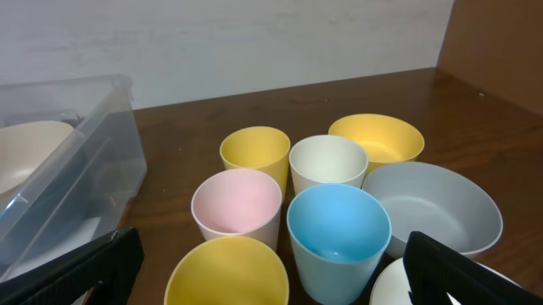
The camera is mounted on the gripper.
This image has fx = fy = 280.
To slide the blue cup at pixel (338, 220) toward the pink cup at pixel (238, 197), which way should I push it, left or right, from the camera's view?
Left

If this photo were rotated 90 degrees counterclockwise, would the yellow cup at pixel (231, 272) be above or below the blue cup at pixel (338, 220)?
Below

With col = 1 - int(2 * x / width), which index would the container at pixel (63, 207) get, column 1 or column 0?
Column 1

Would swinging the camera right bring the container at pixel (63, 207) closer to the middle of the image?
No

